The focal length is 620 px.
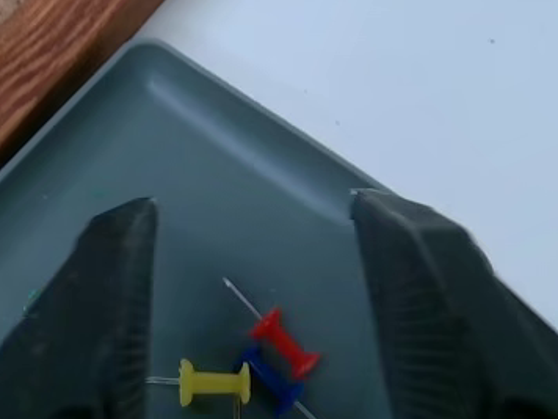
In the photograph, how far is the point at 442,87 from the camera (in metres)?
0.17

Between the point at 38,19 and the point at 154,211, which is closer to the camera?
the point at 154,211

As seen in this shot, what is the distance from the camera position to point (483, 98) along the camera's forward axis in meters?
0.17

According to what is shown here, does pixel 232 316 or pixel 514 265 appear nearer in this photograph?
pixel 232 316

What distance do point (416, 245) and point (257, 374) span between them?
0.184 feet

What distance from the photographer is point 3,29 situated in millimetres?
122

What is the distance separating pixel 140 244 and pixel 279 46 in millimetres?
95

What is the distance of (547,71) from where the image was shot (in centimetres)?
18.4

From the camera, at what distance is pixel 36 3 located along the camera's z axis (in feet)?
0.41

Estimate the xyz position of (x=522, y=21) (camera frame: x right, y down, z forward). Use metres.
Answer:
(0.072, -0.056, 0.189)

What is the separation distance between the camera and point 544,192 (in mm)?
168

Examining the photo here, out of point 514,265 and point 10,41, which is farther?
point 514,265

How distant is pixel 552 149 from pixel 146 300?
0.437 feet

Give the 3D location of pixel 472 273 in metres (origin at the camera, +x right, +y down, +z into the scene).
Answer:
(0.022, 0.007, 0.075)

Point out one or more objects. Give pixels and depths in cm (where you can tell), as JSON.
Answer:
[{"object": "dark-grey tray", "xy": [126, 153]}, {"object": "red pushpin", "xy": [284, 344], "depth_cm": 12.6}]

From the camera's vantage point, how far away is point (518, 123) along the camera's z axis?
174 millimetres

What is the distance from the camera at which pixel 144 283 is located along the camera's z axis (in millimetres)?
78

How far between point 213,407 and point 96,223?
0.05 metres
